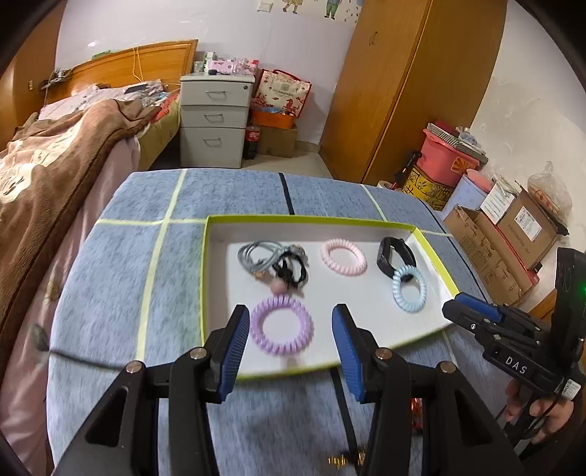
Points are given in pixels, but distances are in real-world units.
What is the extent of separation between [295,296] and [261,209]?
12.7 centimetres

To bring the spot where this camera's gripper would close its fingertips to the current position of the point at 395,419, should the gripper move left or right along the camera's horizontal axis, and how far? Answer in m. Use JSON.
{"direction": "right", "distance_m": 0.030}

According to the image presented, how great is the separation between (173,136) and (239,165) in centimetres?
45.9

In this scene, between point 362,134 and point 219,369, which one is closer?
point 219,369

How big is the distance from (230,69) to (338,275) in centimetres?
146.0

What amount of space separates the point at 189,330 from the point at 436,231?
42.0cm

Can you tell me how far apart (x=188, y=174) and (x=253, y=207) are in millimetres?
127

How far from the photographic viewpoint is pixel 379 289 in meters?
0.235

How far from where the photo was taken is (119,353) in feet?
0.421

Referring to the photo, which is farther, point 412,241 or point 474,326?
point 412,241

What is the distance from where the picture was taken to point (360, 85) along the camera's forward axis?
998 mm

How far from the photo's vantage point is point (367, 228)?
0.272 metres

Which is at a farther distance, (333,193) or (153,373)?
(333,193)

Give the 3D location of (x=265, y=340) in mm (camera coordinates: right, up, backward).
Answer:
(-19, -70, -170)

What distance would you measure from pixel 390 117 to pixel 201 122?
38.36 inches

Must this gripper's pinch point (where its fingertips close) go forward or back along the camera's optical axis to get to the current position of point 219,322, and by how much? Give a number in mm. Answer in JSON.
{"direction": "forward", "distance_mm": 40}

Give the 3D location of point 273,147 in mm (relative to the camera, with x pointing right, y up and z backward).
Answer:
(-114, 743, -1464)

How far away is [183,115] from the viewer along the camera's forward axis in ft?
3.152

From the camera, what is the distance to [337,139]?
4.450 ft

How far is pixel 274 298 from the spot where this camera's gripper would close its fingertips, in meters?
0.064

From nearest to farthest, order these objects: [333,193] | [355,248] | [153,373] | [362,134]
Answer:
[153,373], [355,248], [333,193], [362,134]

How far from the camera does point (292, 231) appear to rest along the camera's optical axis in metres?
0.247

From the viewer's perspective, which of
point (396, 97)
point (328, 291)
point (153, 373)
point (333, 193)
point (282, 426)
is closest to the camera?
point (153, 373)

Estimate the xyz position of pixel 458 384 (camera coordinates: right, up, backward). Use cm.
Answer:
(5.9, -4.6, -5.2)

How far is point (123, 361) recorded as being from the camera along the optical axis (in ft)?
0.410

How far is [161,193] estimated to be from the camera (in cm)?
26.2

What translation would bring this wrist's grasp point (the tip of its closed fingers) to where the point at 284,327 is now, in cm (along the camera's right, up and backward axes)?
(-0.4, -2.9, -5.2)
